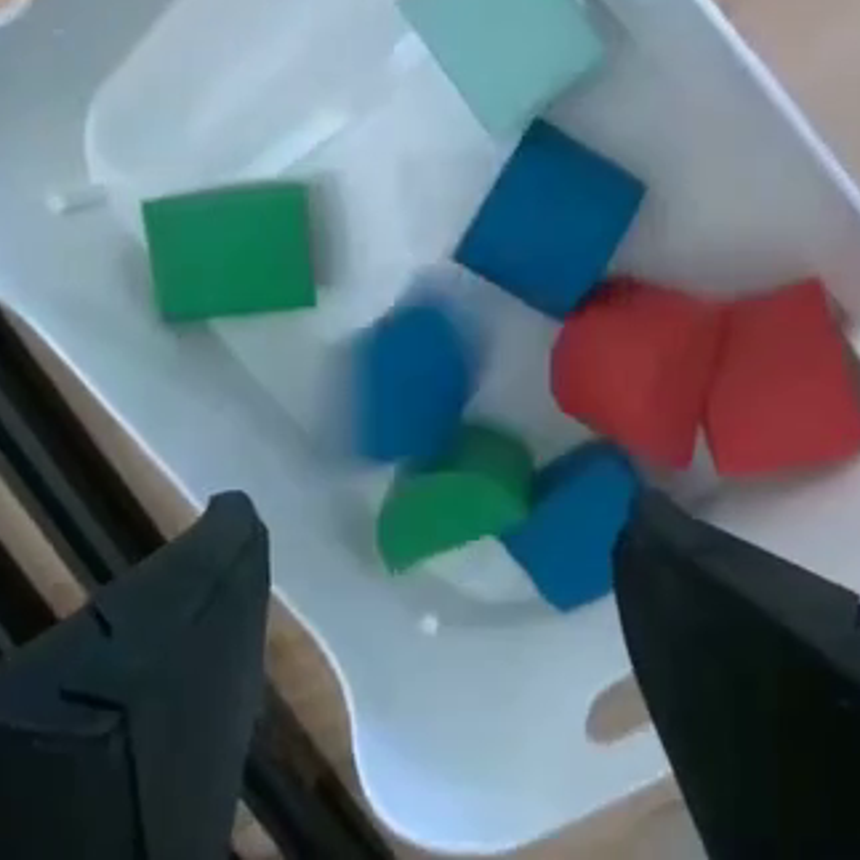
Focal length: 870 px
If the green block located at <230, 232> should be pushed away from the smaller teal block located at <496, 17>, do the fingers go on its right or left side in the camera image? right
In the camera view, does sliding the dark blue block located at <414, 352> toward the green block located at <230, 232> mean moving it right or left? left
